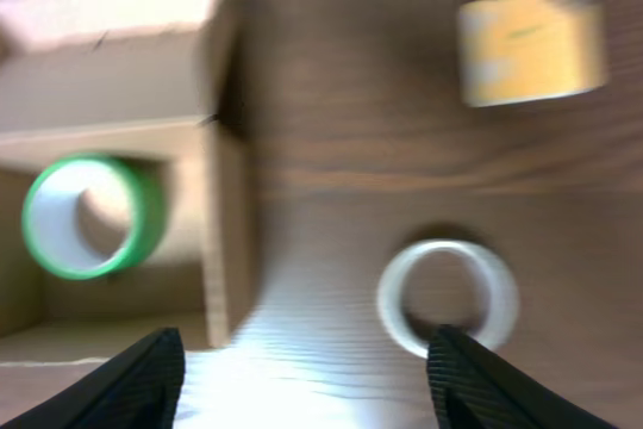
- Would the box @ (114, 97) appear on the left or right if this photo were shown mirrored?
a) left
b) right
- b
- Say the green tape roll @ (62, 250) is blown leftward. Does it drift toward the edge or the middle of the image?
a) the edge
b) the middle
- a
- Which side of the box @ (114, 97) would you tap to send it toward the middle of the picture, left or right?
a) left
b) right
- a
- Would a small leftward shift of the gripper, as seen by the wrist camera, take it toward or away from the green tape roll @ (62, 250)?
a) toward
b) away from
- a
